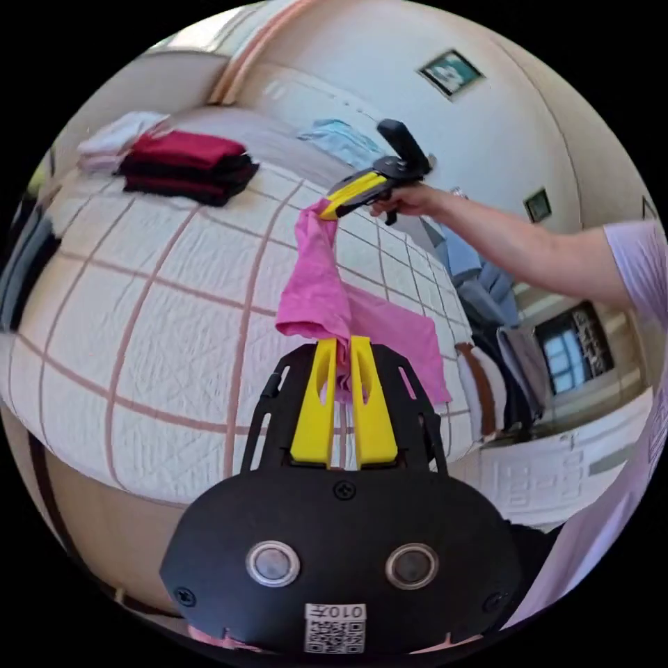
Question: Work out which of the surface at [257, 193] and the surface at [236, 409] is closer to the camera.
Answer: the surface at [236, 409]

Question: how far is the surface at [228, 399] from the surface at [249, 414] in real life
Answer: approximately 4.3 centimetres

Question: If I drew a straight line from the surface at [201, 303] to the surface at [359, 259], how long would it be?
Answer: approximately 51.8 centimetres

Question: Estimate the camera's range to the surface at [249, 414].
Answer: approximately 29.3 centimetres

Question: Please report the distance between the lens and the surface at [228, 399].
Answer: approximately 28.4 centimetres

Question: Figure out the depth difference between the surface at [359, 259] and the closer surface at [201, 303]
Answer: approximately 33.3 centimetres

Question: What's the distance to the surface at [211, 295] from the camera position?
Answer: approximately 32.9 centimetres

